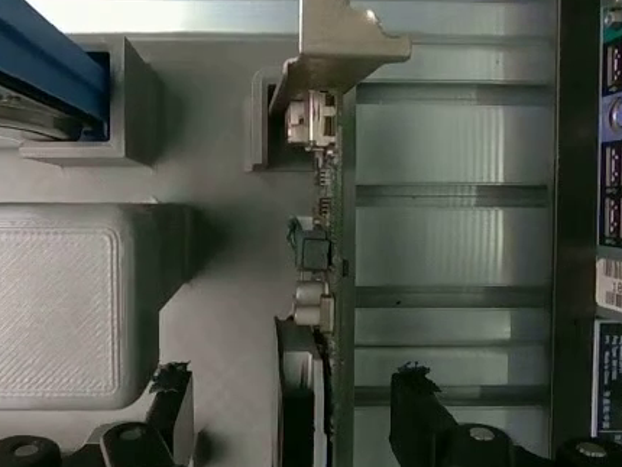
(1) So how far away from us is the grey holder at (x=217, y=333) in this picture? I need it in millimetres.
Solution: I'd estimate 218 mm.
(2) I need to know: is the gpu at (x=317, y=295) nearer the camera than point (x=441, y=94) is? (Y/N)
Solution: Y
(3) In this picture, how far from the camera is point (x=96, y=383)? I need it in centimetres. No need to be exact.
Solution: I'd say 7 cm.
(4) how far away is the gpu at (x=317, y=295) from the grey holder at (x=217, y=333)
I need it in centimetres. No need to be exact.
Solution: Close to 8 cm.
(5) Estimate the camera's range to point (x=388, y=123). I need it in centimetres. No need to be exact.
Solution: That's 22 cm.
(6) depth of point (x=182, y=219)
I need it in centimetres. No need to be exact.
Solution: Its depth is about 20 cm.
